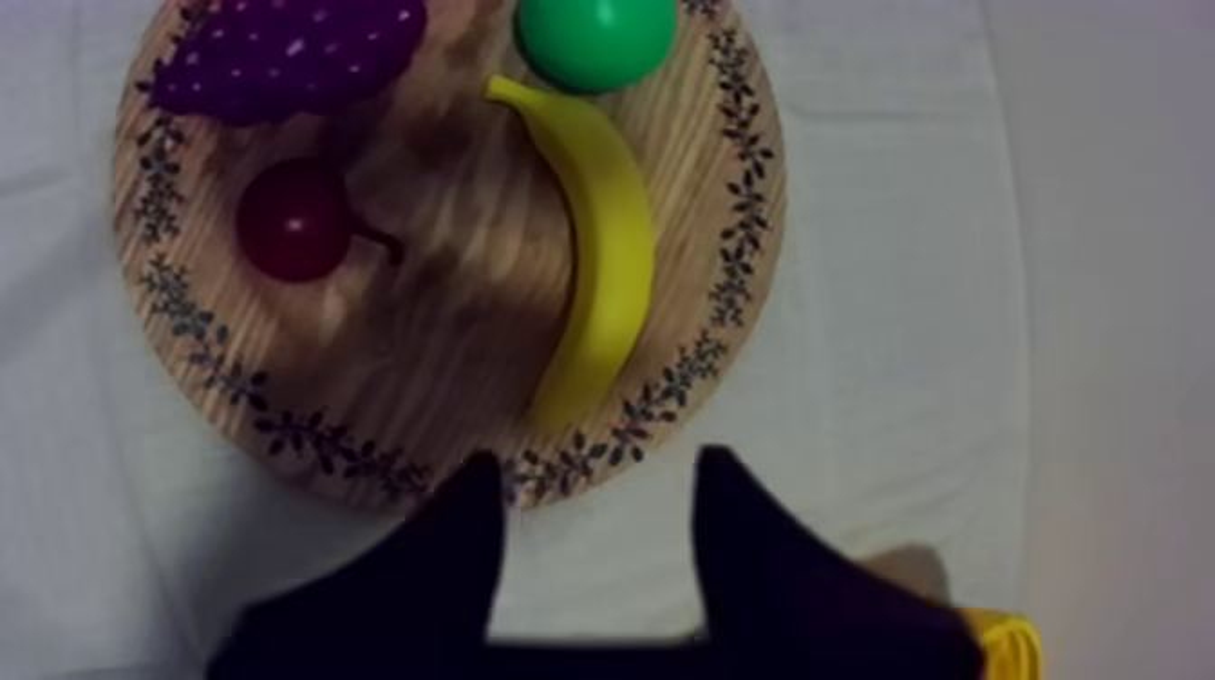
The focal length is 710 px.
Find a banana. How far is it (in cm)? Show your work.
Position in the image: (575, 136)
Edge pixels: (562, 97), (601, 402)
Size in pixels = sqrt((601 - 562)^2 + (402 - 97)^2) = 307 px
Physical size: about 12.5 cm
Distance from the camera = focal length * physical size / size in pixels = 710 * 12.5 / 307 = 28.9 cm
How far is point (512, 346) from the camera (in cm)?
29.5
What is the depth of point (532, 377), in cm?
29.8
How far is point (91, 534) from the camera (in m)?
0.23
